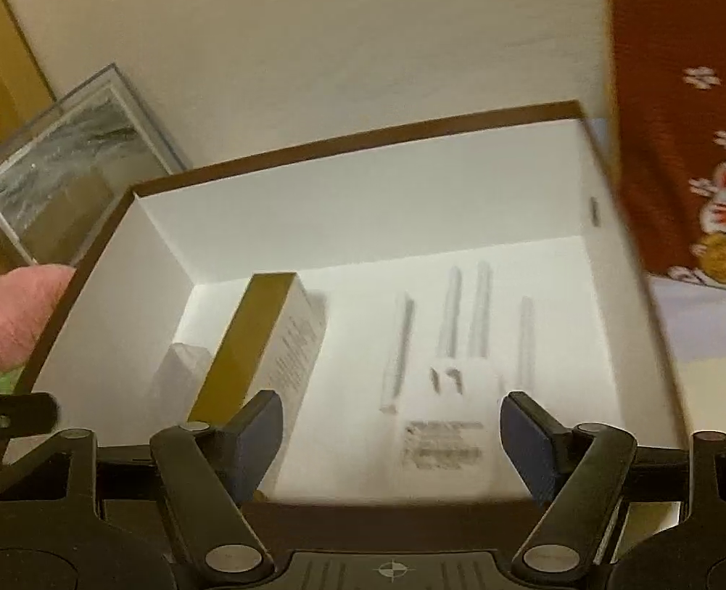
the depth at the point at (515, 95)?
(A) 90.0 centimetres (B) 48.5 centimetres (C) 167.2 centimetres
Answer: (B)
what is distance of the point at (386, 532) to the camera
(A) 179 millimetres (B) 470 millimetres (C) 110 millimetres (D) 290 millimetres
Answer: (A)
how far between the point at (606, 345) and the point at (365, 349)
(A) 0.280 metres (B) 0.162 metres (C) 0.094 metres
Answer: (B)
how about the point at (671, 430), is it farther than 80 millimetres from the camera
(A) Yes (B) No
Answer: (A)
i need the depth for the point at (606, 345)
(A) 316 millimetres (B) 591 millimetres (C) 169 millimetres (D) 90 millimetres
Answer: (A)
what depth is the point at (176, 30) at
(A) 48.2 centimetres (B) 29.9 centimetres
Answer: (A)
